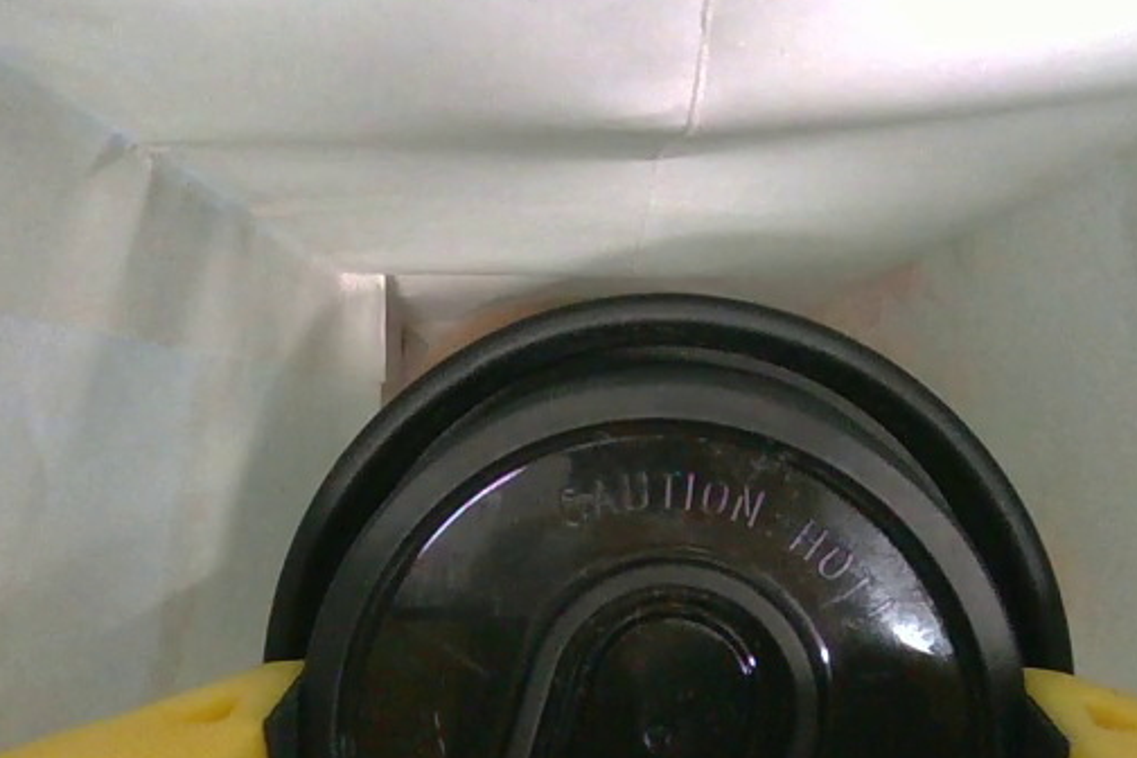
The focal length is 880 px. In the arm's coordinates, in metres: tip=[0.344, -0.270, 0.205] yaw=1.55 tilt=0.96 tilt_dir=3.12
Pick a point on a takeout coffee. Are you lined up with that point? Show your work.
Takeout coffee: pixel (668, 648)
Going straight down, the gripper lands at: (657, 720)
Offset right in the picture ≈ 0.001 m
Offset up in the picture ≈ 0.005 m
Picture right, in the arm's axes = (cos(yaw), sin(yaw)) = (cos(1.55), sin(1.55)) = (0.021, 1.000)
Picture up, in the arm's axes = (-sin(yaw), cos(yaw)) = (-1.000, 0.021)
Move = offset right · picture right + offset up · picture up = 0.001 · (0.021, 1.000) + 0.005 · (-1.000, 0.021) = (-0.005, 0.001) m
Target = tip + move = (0.344, -0.270) + (-0.005, 0.001) = (0.339, -0.269) m
Length of the move = √((-0.005)² + 0.001²) = 0.005 m
Lined up (within 0.02 m)? 0.005 < 0.02, so yes
